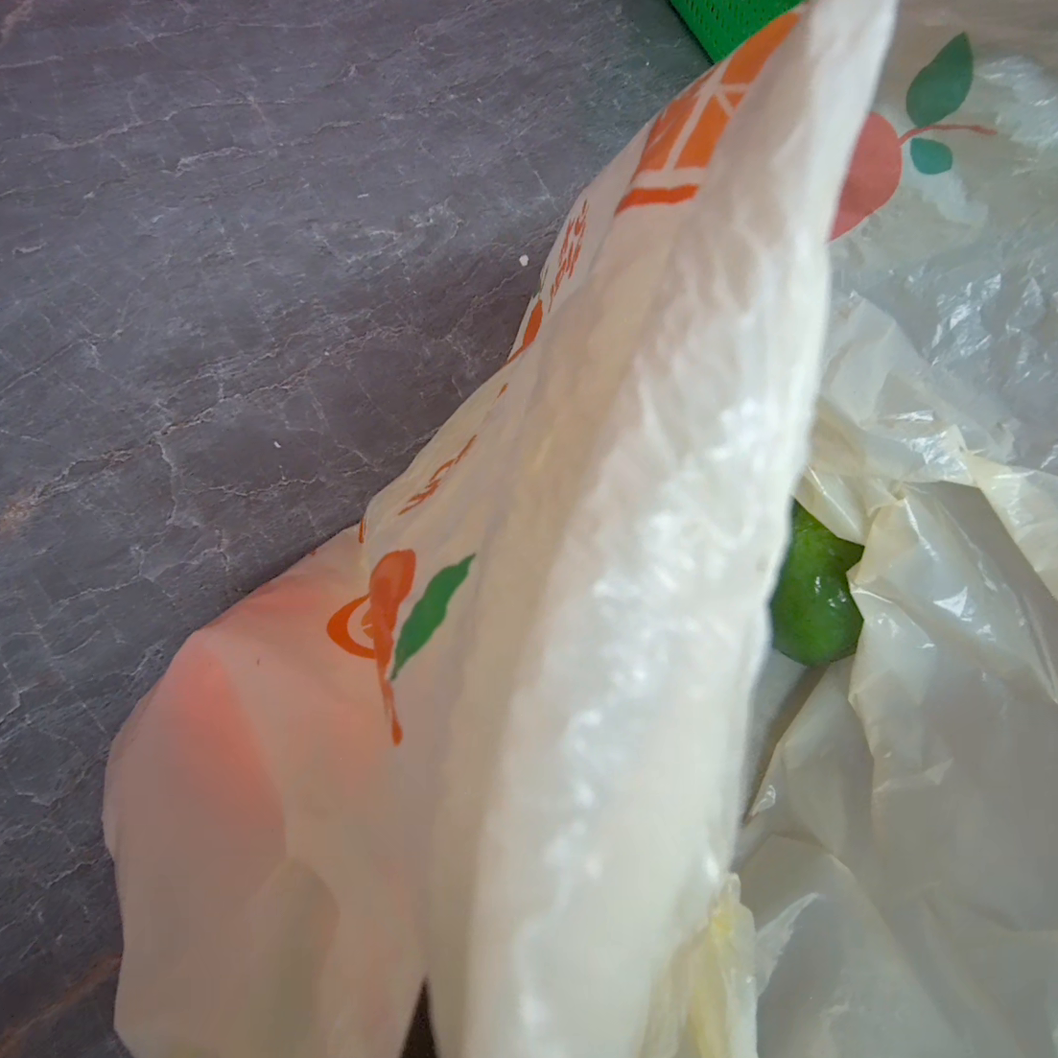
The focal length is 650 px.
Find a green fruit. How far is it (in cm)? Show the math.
Location: (812, 602)
Opposite edges: (804, 663), (833, 534)
Apparent size = √((833 − 804)² + (663 − 534)²) = 132 px
Real size ≈ 5.2 cm
Distance from the camera = focal length × real size / apparent size = 650 × 5.2 / 132 = 25.6 cm
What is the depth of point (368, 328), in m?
0.33
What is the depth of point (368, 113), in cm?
40.0
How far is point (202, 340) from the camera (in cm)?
31.8
